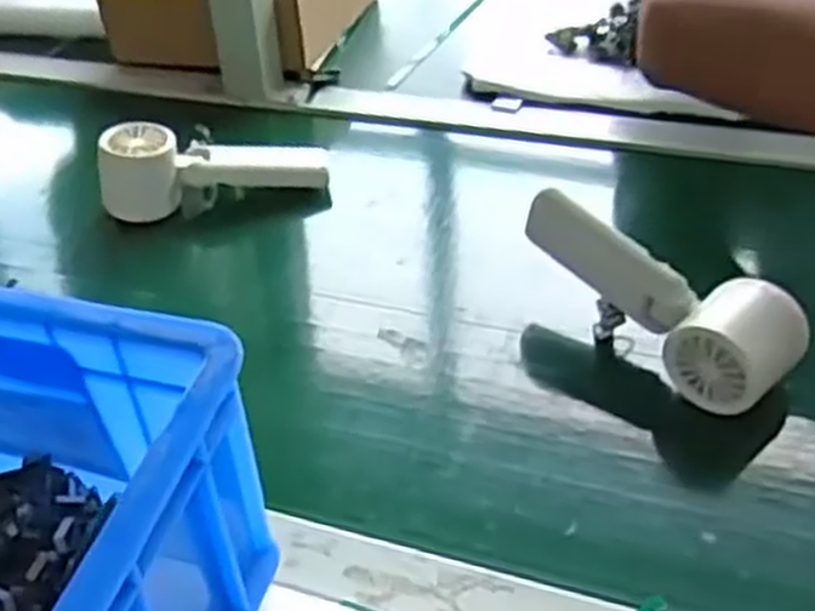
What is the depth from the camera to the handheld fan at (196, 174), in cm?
73.2
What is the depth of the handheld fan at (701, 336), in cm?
54.7
